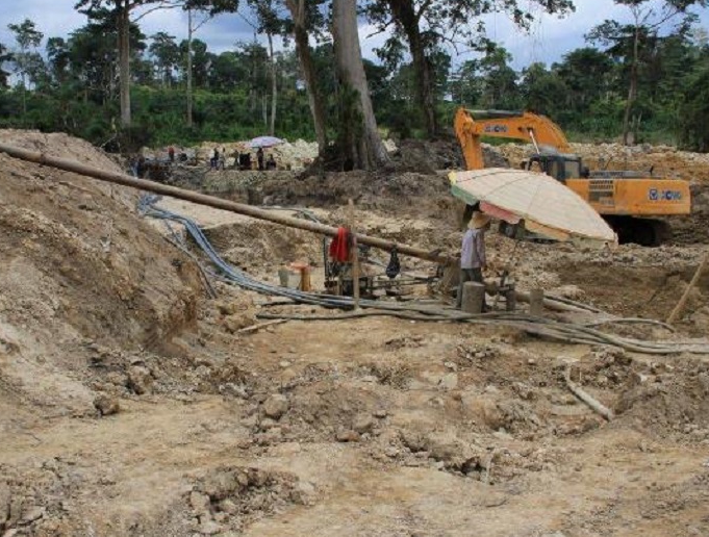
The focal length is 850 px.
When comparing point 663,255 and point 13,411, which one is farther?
point 663,255

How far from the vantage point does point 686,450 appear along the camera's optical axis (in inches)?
217

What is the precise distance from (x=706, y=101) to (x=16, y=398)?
94.5 ft

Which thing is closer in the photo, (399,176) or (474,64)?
(399,176)

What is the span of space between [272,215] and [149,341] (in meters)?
2.41

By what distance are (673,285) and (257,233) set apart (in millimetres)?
6404

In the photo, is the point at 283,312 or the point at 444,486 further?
the point at 283,312

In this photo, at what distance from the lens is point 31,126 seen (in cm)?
3016

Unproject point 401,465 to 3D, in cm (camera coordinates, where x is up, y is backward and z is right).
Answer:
(-117, -502, 28)

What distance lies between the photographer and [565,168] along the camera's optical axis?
1492cm

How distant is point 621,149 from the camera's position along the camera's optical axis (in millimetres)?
30181

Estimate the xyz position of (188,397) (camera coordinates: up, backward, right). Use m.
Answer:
(-0.90, -5.89, -1.16)

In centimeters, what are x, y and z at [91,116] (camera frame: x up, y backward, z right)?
(588, -3254, -1016)

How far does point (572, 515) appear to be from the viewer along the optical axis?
4.38m

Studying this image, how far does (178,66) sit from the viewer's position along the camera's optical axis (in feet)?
205

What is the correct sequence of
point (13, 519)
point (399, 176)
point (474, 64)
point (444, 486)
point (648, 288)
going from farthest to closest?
point (474, 64), point (399, 176), point (648, 288), point (444, 486), point (13, 519)

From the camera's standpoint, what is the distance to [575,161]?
15.1 metres

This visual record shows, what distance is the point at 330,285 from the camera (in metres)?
10.0

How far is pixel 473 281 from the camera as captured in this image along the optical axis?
940 cm

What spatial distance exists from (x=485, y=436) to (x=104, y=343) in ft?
9.36

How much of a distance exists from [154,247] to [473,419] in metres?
3.67

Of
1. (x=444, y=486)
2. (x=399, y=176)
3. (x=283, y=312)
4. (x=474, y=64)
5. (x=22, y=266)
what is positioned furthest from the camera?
(x=474, y=64)

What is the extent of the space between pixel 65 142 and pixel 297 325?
11.7 ft
